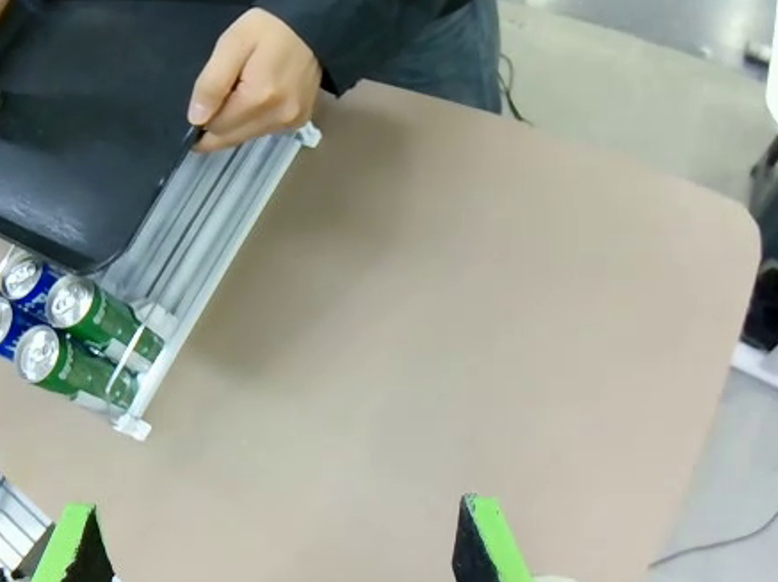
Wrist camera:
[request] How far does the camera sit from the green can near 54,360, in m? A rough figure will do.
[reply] Approximately 0.53 meters.
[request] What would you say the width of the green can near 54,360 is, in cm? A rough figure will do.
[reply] Maybe 5 centimeters.
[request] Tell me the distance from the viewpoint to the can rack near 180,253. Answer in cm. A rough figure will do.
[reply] Roughly 69 centimeters from the viewpoint.
